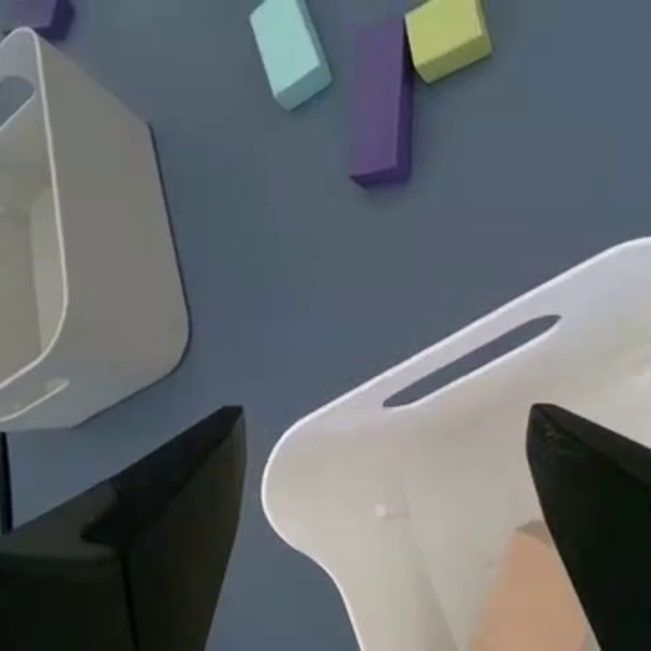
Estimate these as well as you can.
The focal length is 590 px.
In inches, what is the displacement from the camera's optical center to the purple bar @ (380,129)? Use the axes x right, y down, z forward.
[0.9, -3.5, 10.2]
